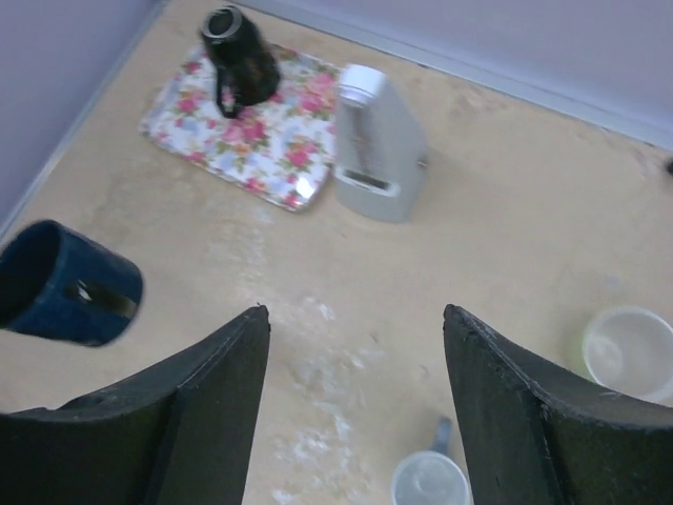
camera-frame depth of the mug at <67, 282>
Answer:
It's 34.6 cm away.
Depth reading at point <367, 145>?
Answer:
That's 46.4 cm.
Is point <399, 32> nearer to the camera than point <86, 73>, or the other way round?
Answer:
Closer: point <399, 32>
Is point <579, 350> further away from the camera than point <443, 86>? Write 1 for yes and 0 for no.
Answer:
0
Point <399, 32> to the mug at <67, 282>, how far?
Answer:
Roughly 52.9 cm.
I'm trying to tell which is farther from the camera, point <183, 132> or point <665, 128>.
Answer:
It would be point <183, 132>.
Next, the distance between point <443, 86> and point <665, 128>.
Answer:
About 27.6 cm.
